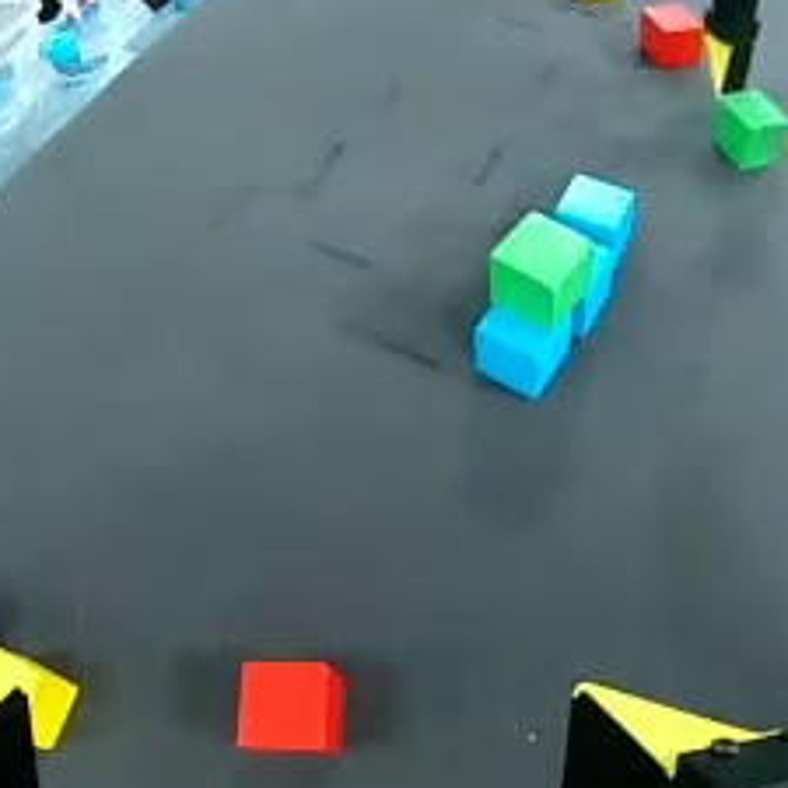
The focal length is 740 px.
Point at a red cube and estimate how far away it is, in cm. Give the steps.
Position in the image: (288, 698)
Edge pixels: (239, 707), (341, 707)
Size in pixels = 341 - 239 = 102 px
True size ≈ 3.4 cm
Distance = focal length * true size / size in pixels = 740 * 3.4 / 102 = 24.7 cm
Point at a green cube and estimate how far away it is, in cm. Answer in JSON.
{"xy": [537, 267], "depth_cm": 25.6}
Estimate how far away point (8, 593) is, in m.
0.310
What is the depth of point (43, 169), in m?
0.458
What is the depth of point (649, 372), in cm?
28.9
